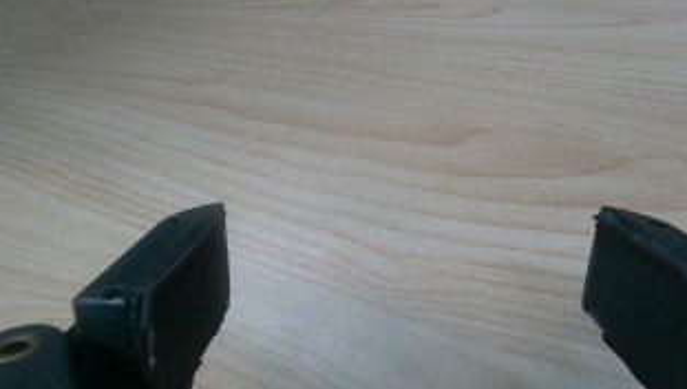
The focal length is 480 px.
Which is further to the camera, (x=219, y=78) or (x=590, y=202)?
(x=219, y=78)

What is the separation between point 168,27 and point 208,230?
0.768 feet

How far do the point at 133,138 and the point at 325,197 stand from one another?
9.7 centimetres

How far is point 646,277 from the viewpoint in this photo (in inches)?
3.07

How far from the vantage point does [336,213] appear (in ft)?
0.532

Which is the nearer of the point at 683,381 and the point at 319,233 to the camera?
the point at 683,381

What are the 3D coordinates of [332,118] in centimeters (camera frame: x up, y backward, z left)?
(3.1, -20.0, 0.4)

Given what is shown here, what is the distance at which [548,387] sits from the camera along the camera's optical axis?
0.368 feet

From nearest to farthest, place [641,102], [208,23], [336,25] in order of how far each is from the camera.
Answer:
[641,102]
[336,25]
[208,23]

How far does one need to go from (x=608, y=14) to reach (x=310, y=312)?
203mm

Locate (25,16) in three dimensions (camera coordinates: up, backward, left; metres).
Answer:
(0.118, -0.328, 0.211)

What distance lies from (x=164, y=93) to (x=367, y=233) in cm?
13.6

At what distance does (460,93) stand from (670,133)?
0.078 m

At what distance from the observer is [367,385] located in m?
0.119

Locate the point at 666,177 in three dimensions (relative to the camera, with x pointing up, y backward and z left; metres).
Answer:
(0.005, -0.153, -0.105)

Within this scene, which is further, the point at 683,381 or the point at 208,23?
the point at 208,23

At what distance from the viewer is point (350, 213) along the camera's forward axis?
161 millimetres

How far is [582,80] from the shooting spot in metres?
0.194

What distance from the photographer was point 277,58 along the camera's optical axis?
241 millimetres

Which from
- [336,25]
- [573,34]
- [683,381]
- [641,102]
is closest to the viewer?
[683,381]

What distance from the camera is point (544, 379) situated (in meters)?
0.114

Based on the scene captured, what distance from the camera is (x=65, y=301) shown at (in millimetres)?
153

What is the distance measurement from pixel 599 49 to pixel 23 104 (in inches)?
10.80
